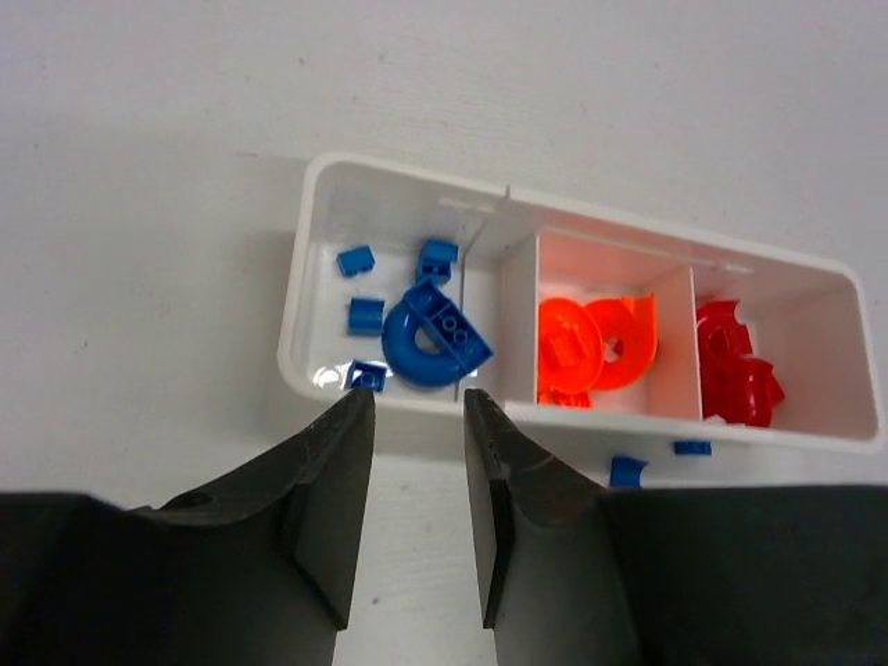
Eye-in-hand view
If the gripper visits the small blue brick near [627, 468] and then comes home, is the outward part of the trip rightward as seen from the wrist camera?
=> yes
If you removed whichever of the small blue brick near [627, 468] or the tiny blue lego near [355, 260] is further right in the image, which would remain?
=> the tiny blue lego
